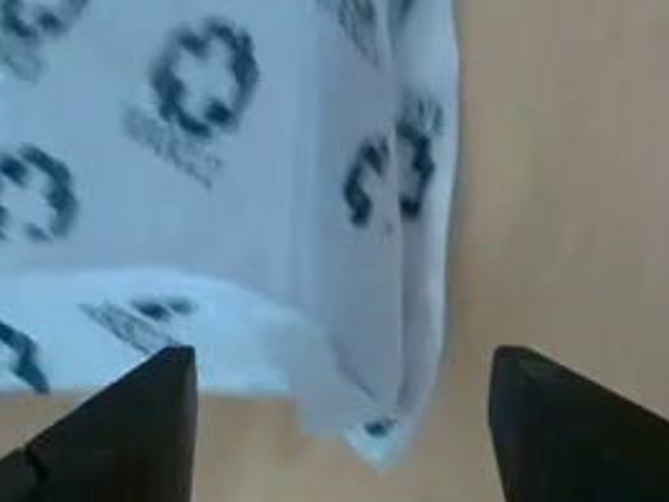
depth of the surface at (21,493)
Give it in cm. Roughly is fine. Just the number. 6
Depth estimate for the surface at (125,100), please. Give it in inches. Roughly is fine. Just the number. 7
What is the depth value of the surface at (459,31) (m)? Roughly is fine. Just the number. 0.19
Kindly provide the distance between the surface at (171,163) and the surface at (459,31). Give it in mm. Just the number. 78
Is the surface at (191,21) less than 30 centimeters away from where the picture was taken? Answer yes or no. yes
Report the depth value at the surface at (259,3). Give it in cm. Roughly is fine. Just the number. 16
